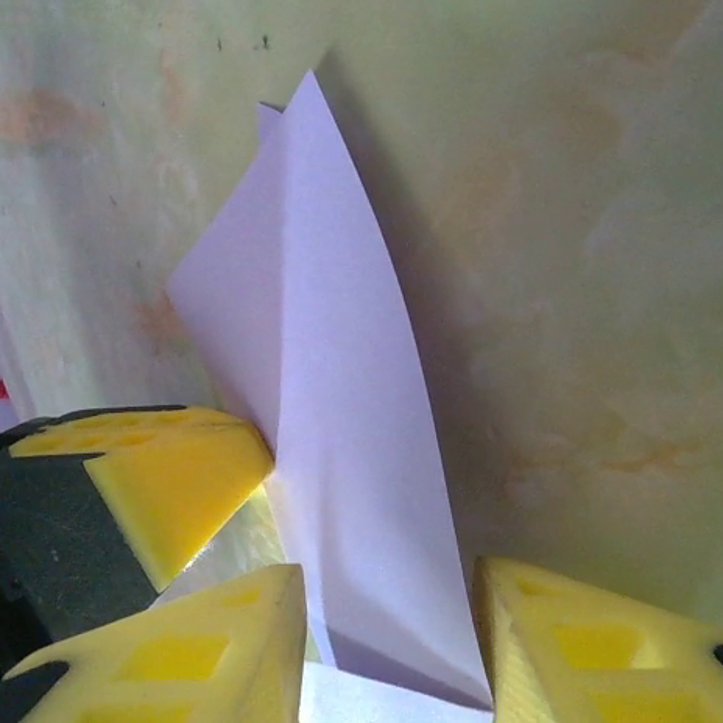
Side of the paper near (x=287, y=298) with respect to the end effector: left or right? Use a full sentence.
Answer: Compared with the jaws, the paper near (x=287, y=298) is off to the left.
What is the depth gap between the gripper fingertips and the paper near (x=287, y=298), along the approach direction only? Use a full sentence.
Answer: The axial distance from the jaws to the paper near (x=287, y=298) is 0.050 m.
What vertical jog, in the gripper frame, puts the fingertips in line with the paper near (x=287, y=298)? Use a full sentence.
Answer: To line the gripper up with the paper near (x=287, y=298) in its own frame, it must move 0.029 m up.
